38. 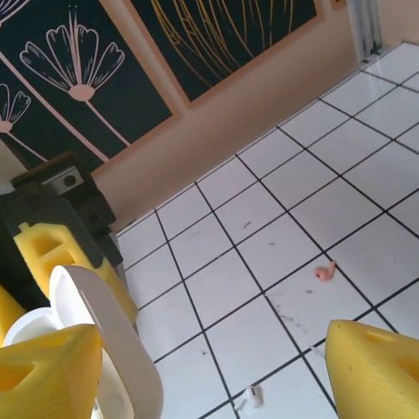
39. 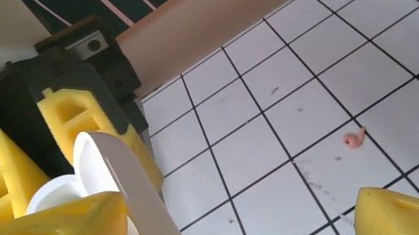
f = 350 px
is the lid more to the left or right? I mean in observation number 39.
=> left
